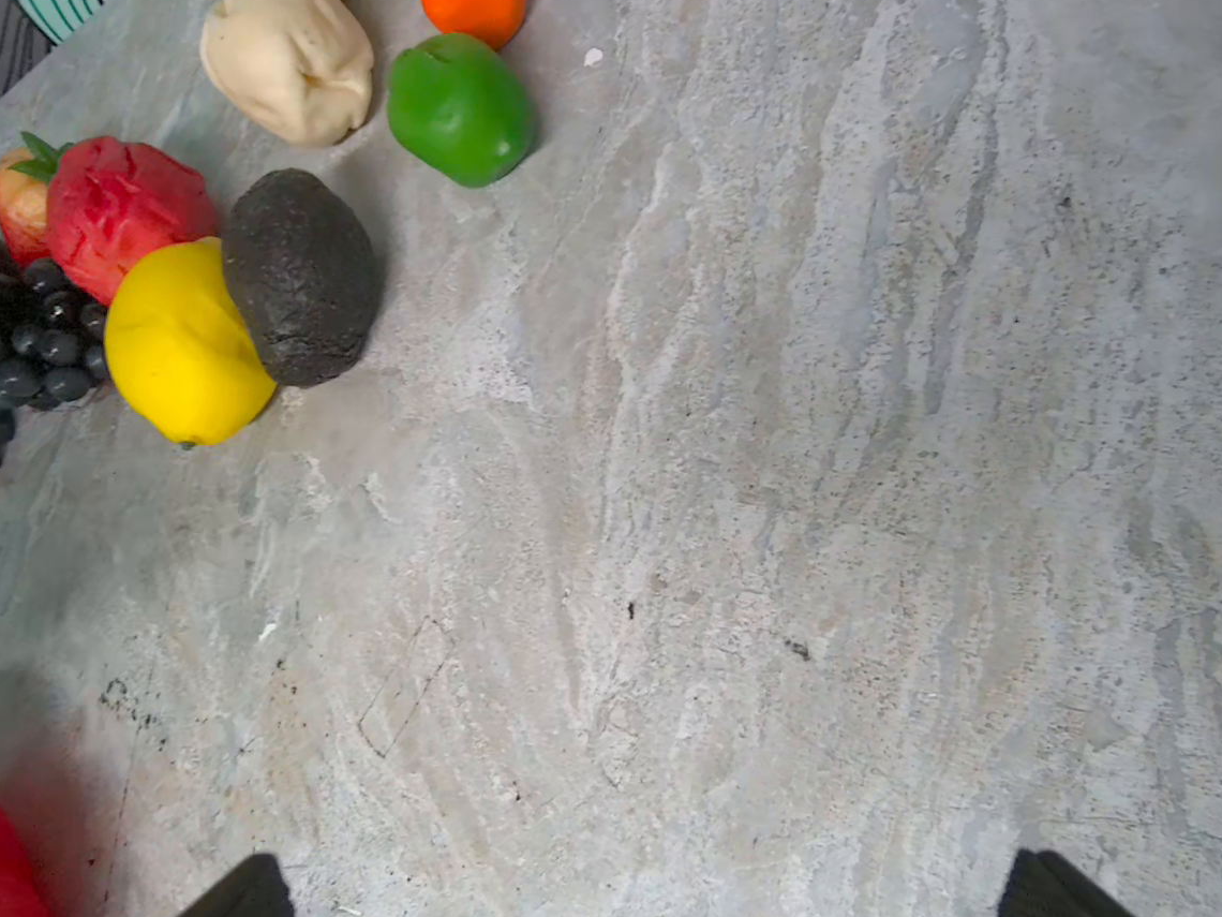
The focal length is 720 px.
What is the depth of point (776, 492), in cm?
24.0
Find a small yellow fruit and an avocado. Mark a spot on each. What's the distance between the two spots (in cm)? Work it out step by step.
Small yellow fruit: at (190, 375), depth ≈ 30.2 cm
Avocado: at (304, 278), depth ≈ 28.6 cm
Offset in the image plane ≈ 6.5 cm
Depth offset = 30.2 - 28.6 = 1.6 cm
Total distance = sqrt(offset in the image plane^2 + depth offset^2) = sqrt(6.5^2 + 1.6^2) = 6.7 cm
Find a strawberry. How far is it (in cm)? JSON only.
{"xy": [26, 171], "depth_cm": 38.2}
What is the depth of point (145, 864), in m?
0.330
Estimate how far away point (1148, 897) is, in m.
0.184
